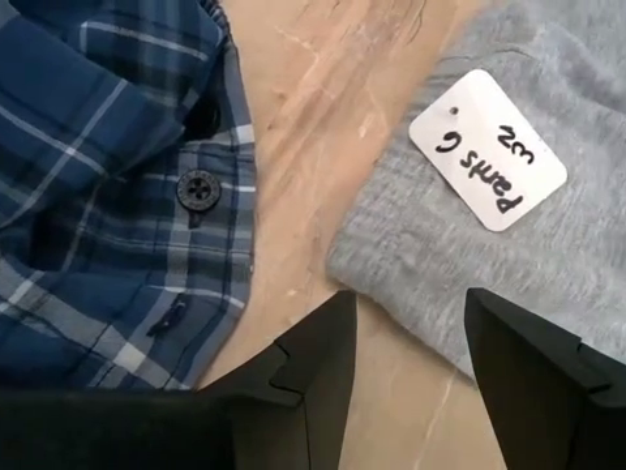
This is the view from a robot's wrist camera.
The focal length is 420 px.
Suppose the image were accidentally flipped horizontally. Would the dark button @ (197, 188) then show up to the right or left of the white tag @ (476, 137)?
right
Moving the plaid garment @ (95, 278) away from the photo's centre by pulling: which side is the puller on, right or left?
left
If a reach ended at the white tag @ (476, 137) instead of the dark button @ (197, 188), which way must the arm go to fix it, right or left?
left
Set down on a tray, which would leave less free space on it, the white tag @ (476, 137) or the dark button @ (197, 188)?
the white tag
